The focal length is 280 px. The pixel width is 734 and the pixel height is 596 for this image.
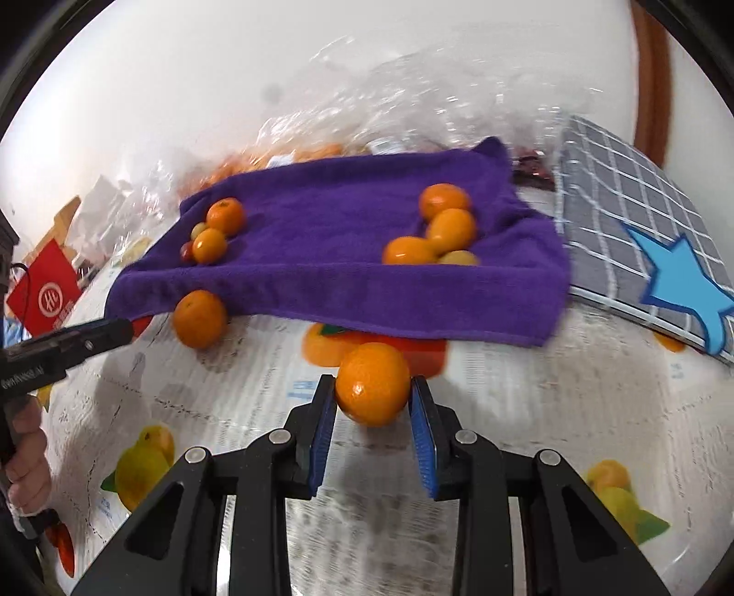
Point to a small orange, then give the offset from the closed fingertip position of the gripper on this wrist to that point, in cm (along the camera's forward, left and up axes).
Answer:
(373,385), offset (-3.0, 0.1, 1.0)

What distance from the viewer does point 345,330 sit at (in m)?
0.163

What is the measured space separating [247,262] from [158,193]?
0.295 m

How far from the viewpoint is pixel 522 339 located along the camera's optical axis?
0.126 metres

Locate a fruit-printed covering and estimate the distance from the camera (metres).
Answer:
(528, 413), 0.117 metres

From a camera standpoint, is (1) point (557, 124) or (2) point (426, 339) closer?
(2) point (426, 339)

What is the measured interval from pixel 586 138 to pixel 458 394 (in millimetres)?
348

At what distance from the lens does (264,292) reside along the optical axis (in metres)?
0.162

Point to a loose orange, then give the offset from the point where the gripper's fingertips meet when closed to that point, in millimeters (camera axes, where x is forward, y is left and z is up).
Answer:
[200,319], offset (21, 107, 32)

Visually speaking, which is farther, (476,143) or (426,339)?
(476,143)

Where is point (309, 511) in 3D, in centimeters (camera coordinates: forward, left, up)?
(9.8, 2.7, -8.7)

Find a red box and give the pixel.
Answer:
[44,289]

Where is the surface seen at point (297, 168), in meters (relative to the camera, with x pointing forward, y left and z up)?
(0.303, 0.091, 0.174)

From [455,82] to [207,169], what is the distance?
0.389m

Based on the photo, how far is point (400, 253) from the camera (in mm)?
164

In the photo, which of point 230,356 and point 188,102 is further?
point 188,102

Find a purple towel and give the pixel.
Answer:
[344,257]

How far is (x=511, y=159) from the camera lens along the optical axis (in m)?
0.248

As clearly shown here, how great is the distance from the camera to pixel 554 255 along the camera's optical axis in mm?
136

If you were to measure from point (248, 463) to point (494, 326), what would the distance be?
121 mm

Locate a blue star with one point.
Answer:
(642, 239)

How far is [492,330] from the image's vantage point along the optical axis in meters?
0.132

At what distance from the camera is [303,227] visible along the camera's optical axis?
24.9 cm
